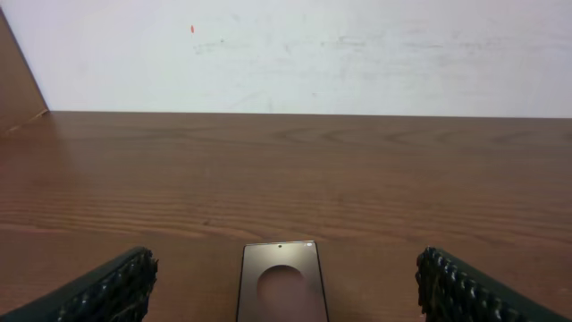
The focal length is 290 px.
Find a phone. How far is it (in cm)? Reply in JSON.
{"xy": [281, 292], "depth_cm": 26.4}
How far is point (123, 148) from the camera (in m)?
0.486
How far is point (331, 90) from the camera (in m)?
0.580
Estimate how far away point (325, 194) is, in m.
0.384
